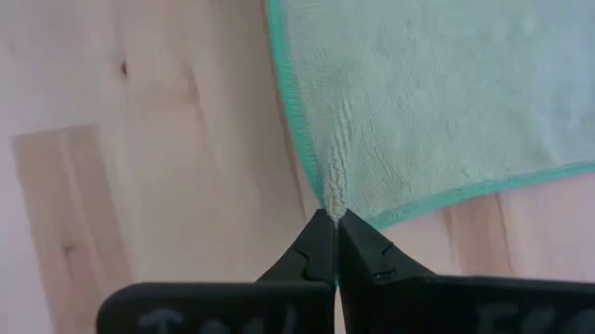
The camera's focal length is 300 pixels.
1. Depth reading at pixel x=404, y=24?
(a) 3.2 inches
(b) 6.8 inches
b
2. closer to camera: pixel x=491, y=271 or pixel x=106, y=106?
(a) pixel x=491, y=271
(b) pixel x=106, y=106
b
3. How far back from the lens is pixel x=138, y=196?
(a) 6.0 inches
(b) 11.1 inches
(c) 20.7 inches
a
4. Pixel x=19, y=237 is how far from the camera?
(a) 5.6 inches
(b) 10.2 inches
a
5. Report the point-to-point distance between pixel x=404, y=24 and pixel x=19, y=237.
(a) 37.8 inches
(b) 9.0 inches
(c) 77.5 inches
(d) 18.5 inches
b
6. Please estimate how far pixel x=106, y=106 lies from pixel x=57, y=205.
(a) 2.1 inches
(b) 0.3 inches
(c) 0.6 inches
(d) 1.1 inches
a
7. Tell me how far into the scene pixel x=57, y=205 sits, measured from the camera.
(a) 8.1 inches
(b) 5.7 inches
(c) 4.1 inches
b
